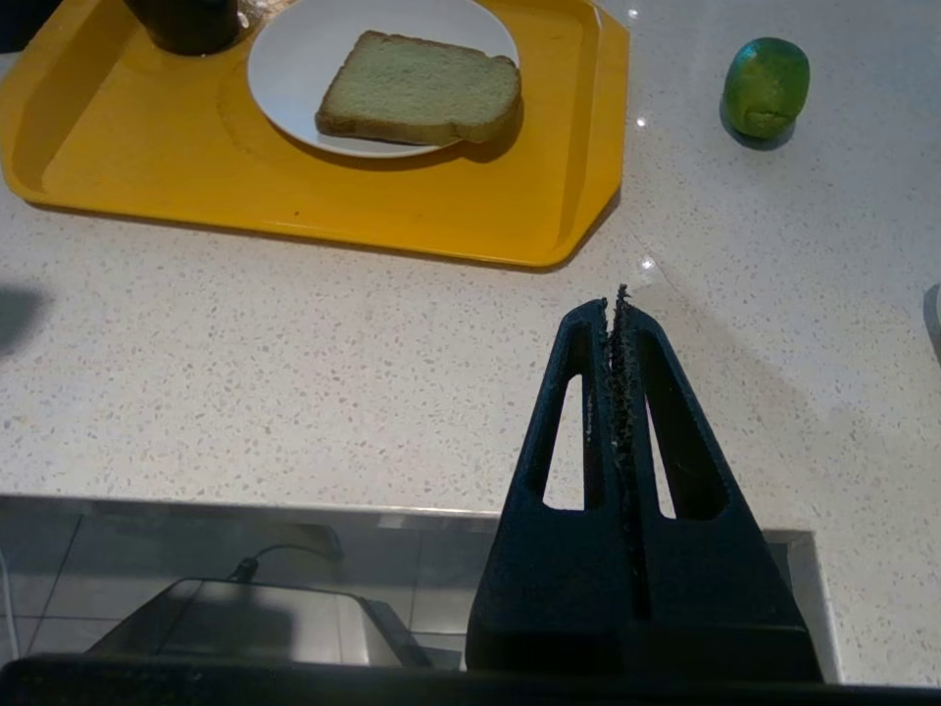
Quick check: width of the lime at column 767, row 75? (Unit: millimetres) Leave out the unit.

60

